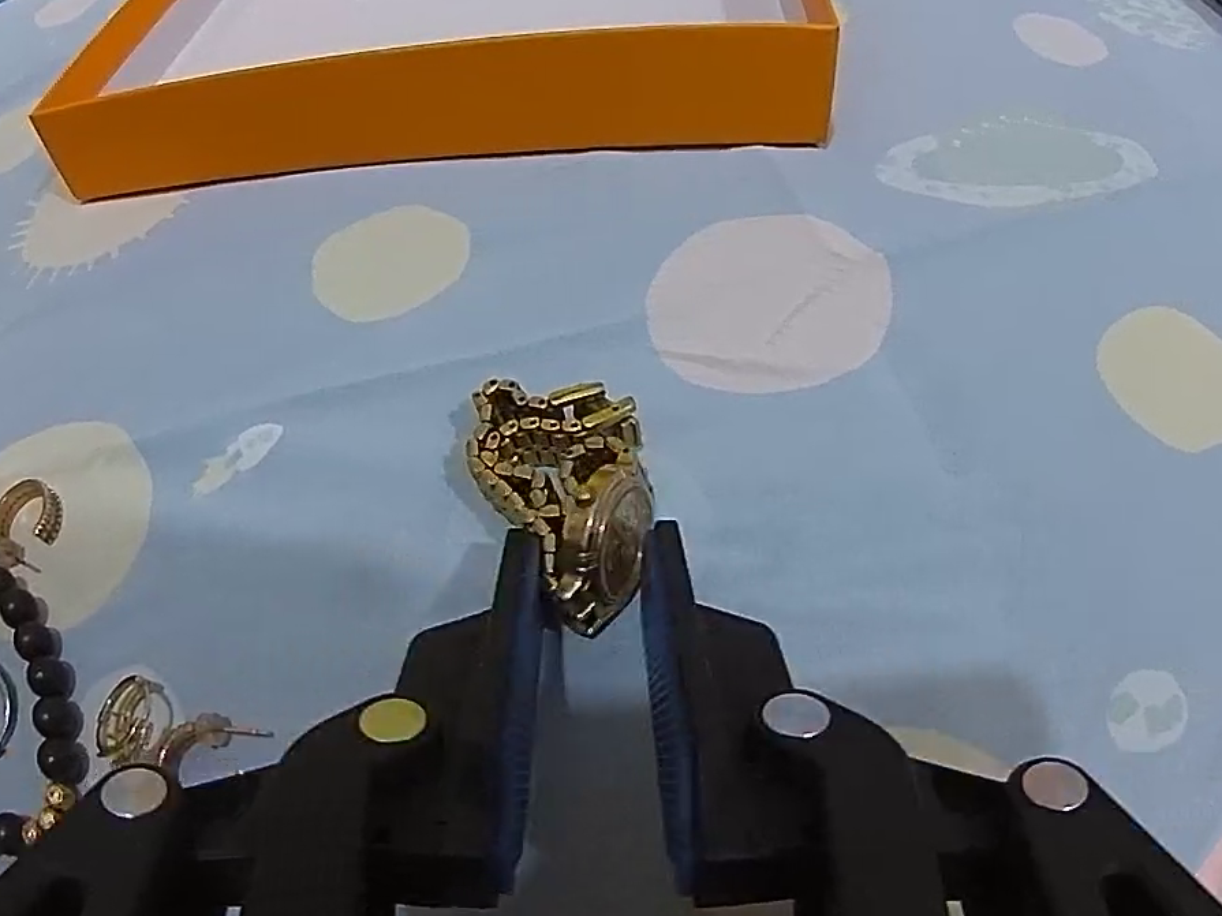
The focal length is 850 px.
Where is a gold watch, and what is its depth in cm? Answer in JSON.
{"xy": [555, 464], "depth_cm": 13.3}
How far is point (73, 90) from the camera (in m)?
0.20
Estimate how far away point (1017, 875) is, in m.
0.06
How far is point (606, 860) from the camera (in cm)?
10.0
